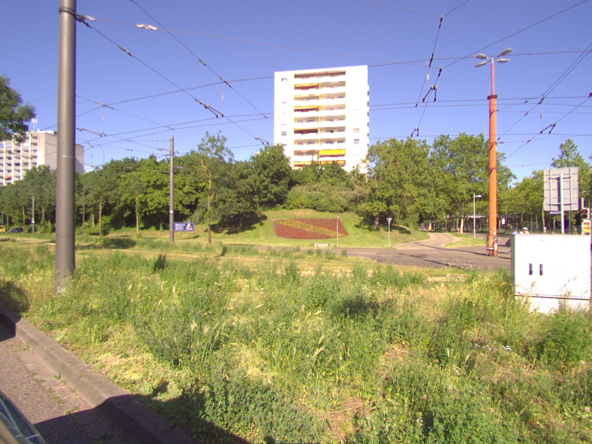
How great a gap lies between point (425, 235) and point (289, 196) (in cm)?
2174

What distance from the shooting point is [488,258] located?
22469 mm

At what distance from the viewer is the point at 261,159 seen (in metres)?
52.1

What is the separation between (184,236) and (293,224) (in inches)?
599

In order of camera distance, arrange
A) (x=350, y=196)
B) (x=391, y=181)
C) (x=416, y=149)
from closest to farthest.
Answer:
(x=391, y=181) → (x=350, y=196) → (x=416, y=149)

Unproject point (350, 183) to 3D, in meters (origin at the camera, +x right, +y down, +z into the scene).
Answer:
(8.82, -6.07, 59.80)

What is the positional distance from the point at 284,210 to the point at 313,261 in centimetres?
3732

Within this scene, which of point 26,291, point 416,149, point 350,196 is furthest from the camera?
point 416,149

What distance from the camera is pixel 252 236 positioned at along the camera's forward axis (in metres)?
45.5

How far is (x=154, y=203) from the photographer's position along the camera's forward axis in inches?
1995

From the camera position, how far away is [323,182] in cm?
6100

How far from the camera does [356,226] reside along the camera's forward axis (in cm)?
4909

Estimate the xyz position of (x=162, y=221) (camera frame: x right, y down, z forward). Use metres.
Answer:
(-22.61, -0.11, 62.71)

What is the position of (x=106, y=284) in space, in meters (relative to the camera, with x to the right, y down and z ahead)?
(-3.76, 1.21, 7.31)

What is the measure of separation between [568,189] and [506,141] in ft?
33.5

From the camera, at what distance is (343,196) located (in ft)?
179

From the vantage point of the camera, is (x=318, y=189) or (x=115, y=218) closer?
(x=318, y=189)

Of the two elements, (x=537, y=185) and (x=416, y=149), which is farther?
(x=416, y=149)

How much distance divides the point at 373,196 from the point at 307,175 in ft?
44.1

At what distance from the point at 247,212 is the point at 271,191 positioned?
8688mm

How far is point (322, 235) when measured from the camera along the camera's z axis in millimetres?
44533

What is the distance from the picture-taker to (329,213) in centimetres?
5333

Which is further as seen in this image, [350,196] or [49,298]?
[350,196]
